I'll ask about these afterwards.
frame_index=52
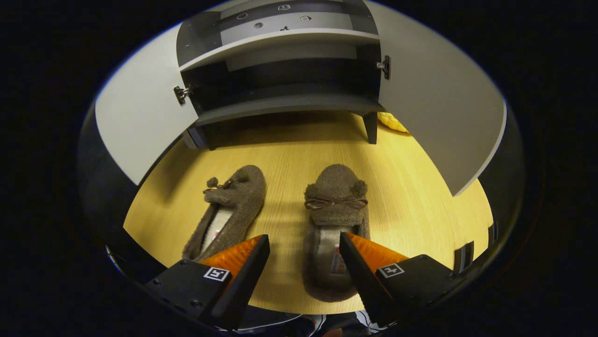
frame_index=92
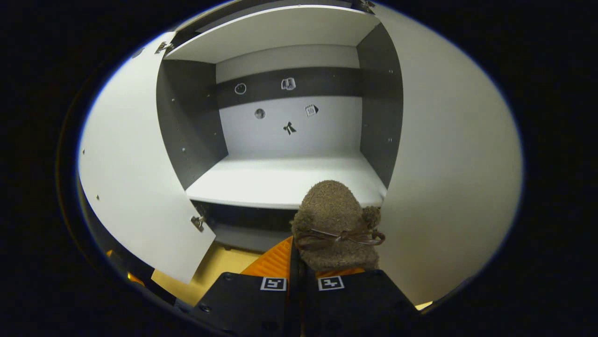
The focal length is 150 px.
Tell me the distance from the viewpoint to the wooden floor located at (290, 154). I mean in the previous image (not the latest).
34.8 centimeters
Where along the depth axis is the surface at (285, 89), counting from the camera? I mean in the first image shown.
39.6 centimeters
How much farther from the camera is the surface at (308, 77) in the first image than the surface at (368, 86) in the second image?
13.1 centimeters
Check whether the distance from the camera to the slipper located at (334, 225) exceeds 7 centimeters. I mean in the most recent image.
Yes
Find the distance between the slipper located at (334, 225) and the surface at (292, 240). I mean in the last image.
4.2 centimeters
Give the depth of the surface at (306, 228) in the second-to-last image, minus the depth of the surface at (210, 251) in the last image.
-20.8 centimeters
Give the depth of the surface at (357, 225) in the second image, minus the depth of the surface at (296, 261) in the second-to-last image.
-6.7 centimeters
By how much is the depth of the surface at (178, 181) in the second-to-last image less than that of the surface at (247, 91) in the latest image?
10.9 centimeters
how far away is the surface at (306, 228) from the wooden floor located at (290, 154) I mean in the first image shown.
19.9 centimeters
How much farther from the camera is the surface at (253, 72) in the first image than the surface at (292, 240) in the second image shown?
31.1 centimeters
